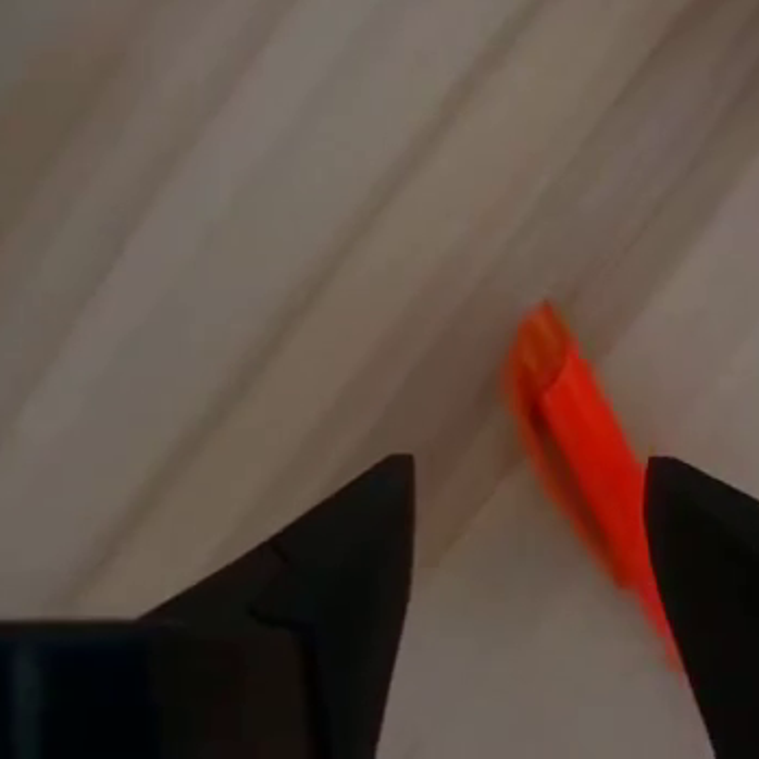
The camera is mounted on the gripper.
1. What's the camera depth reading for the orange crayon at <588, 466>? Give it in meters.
Its depth is about 0.13 m.
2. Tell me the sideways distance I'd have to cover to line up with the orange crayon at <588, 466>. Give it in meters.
Looks like 0.01 m right.
